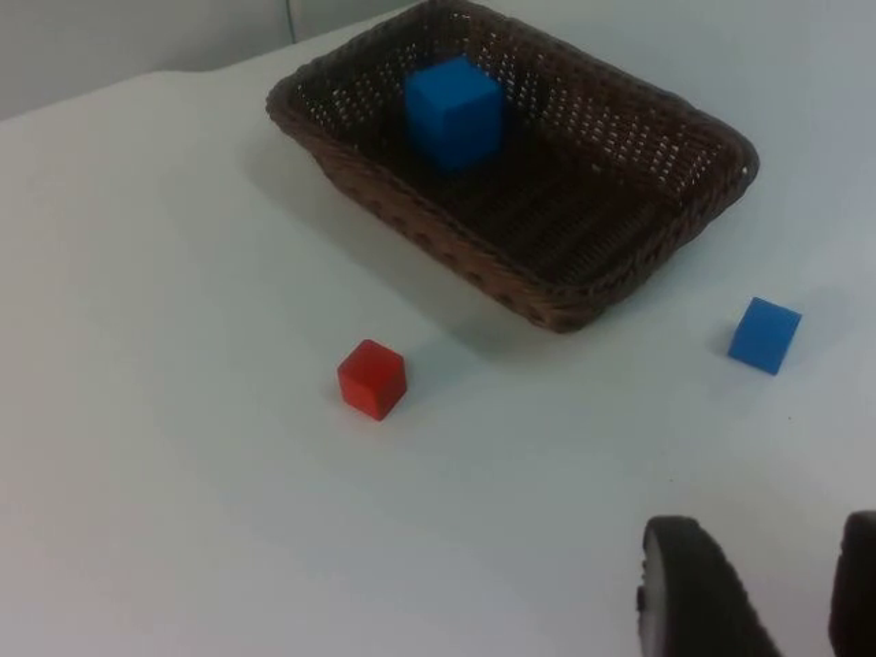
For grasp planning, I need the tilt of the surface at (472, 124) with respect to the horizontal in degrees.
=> 90
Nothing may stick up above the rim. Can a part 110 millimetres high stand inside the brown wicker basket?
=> no
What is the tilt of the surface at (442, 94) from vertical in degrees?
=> 89
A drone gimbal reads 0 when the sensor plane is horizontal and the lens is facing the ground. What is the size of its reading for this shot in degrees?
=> 41
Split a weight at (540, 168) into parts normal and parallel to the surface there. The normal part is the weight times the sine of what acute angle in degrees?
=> 88
